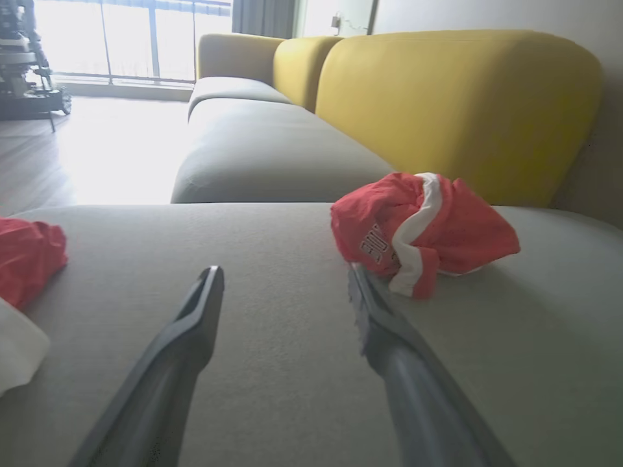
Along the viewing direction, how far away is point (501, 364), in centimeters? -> 26.2
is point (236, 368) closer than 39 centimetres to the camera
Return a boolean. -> True
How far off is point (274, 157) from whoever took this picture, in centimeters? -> 72.7
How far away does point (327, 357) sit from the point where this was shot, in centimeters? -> 24.0
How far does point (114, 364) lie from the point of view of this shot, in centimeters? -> 20.5
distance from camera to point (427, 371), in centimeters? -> 6.8
